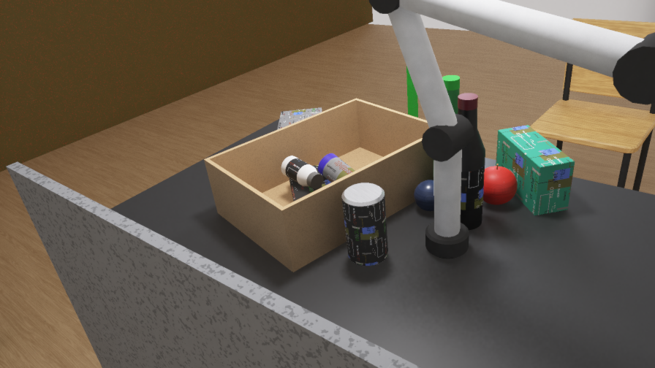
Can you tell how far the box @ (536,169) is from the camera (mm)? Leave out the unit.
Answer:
853
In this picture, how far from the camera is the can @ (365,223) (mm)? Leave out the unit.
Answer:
771
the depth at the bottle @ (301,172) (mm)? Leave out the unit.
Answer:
955
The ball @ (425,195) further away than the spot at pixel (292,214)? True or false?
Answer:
true
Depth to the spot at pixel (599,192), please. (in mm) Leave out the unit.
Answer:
928
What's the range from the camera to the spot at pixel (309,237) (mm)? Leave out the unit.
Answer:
822
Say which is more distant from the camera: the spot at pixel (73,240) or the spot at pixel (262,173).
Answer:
spot at pixel (262,173)
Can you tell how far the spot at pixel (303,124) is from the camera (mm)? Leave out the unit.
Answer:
1061
